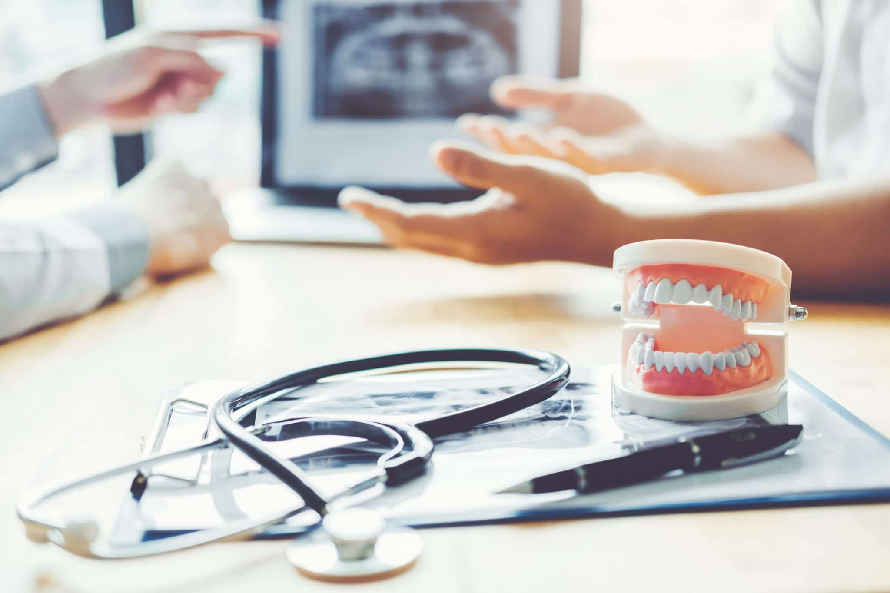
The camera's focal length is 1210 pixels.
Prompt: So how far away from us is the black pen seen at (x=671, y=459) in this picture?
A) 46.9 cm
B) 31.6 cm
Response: A

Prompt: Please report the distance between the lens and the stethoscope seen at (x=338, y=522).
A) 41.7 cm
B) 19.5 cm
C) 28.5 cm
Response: A

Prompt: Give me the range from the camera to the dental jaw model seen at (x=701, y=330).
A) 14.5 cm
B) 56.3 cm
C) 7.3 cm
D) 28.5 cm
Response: B

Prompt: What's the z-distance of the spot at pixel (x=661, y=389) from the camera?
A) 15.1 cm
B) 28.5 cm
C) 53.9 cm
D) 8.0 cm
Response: C

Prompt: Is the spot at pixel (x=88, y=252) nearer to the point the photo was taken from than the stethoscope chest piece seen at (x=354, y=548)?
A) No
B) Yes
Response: A

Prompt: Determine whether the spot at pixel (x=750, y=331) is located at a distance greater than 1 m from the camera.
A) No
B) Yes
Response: A

